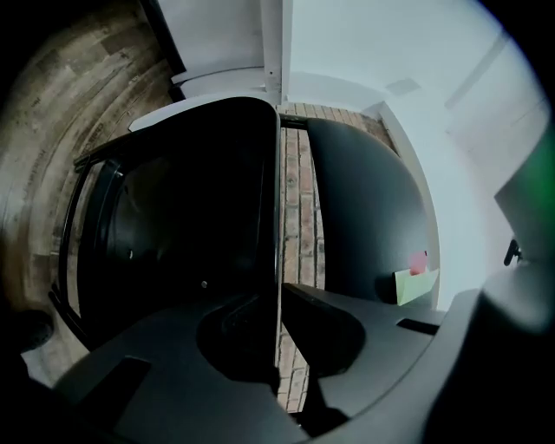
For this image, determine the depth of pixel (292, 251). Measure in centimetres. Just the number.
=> 45.2
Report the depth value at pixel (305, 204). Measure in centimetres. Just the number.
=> 49.3
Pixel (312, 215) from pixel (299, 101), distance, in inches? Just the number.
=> 29.2
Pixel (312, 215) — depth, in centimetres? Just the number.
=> 48.4
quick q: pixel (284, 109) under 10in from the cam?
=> No
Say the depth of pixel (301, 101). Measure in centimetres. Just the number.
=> 63.6
